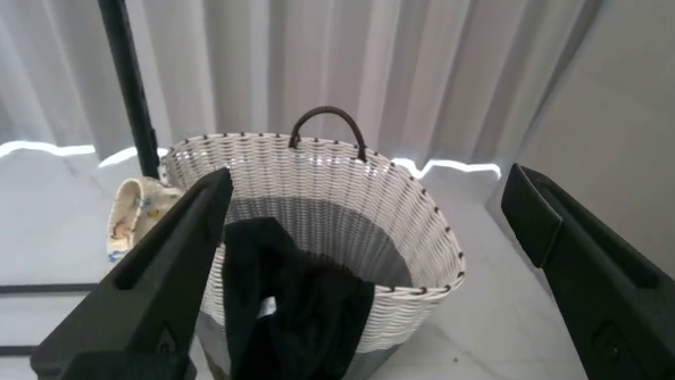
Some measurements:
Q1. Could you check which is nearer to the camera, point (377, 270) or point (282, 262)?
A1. point (282, 262)

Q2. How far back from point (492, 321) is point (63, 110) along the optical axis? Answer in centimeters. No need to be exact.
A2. 32 cm

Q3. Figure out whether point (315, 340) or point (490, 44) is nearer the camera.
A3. point (315, 340)

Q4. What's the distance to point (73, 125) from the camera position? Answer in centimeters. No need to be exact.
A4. 131 cm

